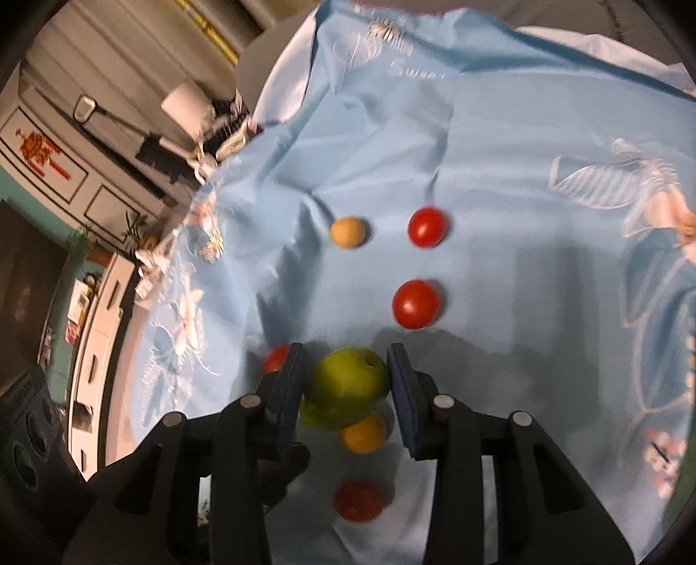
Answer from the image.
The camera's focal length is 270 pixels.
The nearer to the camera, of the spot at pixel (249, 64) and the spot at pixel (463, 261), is the spot at pixel (463, 261).
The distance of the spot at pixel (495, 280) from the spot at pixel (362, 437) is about 12 centimetres.
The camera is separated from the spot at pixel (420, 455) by 6 centimetres.
